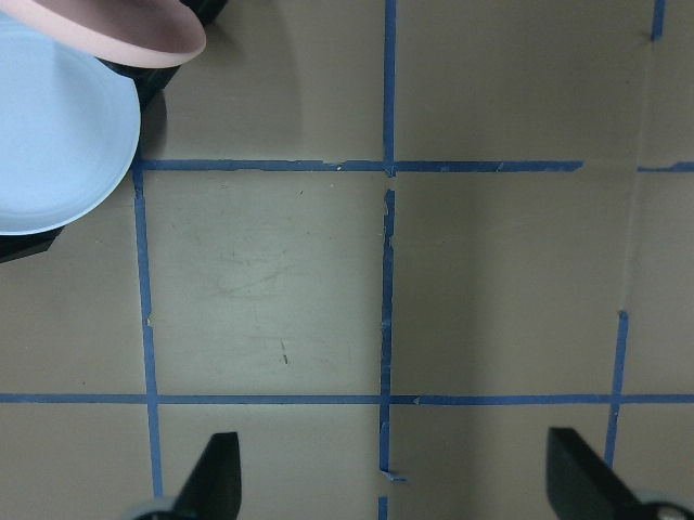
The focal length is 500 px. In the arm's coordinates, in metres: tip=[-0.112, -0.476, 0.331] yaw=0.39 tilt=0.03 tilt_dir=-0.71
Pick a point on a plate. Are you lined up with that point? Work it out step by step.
Plate: at (71, 113)
Going straight down, the gripper lands at: (360, 271)
Error right in the picture ≈ -0.257 m
Error up in the picture ≈ 0.155 m
Picture right, in the arm's axes = (cos(yaw), sin(yaw)) = (cos(0.39), sin(0.39)) = (0.925, 0.380)
Picture up, in the arm's axes = (-sin(yaw), cos(yaw)) = (-0.380, 0.925)
Move = error right × picture right + error up × picture up = -0.257 × (0.925, 0.380) + 0.155 × (-0.380, 0.925) = (-0.297, 0.046) m
Target = tip + move = (-0.112, -0.476) + (-0.297, 0.046) = (-0.409, -0.430) m
Distance to move = √((-0.297)² + 0.046²) = 0.301 m
Lined up (within 0.02 m)? 0.301 ≥ 0.02, so no
